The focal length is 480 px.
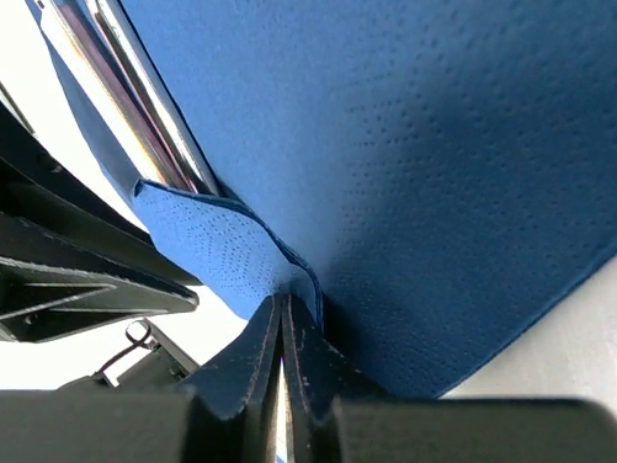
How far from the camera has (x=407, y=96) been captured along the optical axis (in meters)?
0.09

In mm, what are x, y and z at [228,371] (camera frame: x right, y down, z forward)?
(-15, 26, 83)

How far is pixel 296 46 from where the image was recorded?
0.324 feet

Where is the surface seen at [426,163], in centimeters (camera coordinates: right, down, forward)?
(2.3, -1.3, 9.2)

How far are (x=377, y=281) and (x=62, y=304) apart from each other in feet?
0.50

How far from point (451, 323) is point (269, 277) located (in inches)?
2.68

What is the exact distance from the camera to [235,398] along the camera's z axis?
0.231 ft

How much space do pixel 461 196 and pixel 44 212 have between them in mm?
161

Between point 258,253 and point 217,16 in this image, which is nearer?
point 217,16

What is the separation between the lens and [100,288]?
190 millimetres

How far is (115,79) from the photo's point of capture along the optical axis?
0.16 meters

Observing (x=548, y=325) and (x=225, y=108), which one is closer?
(x=548, y=325)

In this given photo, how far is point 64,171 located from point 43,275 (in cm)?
4.6

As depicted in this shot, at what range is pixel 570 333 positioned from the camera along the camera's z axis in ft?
0.27

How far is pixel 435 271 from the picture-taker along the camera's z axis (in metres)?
0.11

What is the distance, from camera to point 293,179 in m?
0.13
